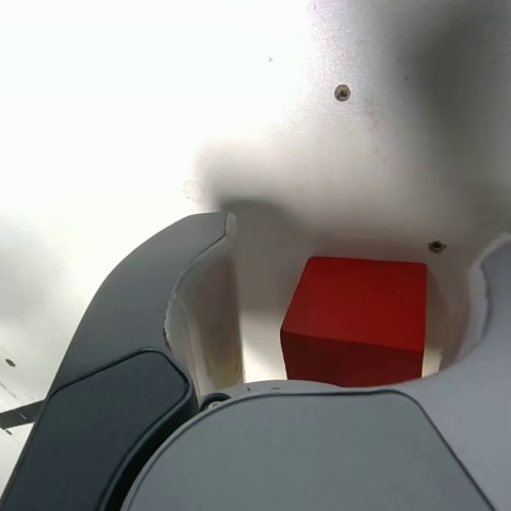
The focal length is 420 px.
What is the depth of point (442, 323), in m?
0.151
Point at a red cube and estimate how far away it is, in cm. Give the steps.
Position in the image: (353, 329)
Edges: (285, 319), (425, 326)
Size in the image = √((425 - 285)² + (326 - 319)²) = 140 px
Actual size ≈ 4.0 cm
Distance = focal length · actual size / size in the image = 420 · 4.0 / 140 = 12.0 cm
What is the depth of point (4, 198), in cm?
20.3
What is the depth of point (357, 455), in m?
0.052
